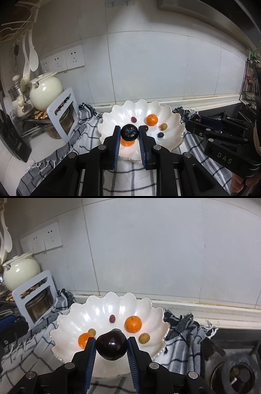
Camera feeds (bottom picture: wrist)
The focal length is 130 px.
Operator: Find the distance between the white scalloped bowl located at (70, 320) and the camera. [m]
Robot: Approximately 0.368 m.
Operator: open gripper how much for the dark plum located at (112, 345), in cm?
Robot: Close to 2.8 cm.
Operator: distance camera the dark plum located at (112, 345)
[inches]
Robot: 4.3 in.
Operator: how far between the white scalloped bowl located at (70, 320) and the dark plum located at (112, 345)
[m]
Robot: The distance is about 0.285 m.
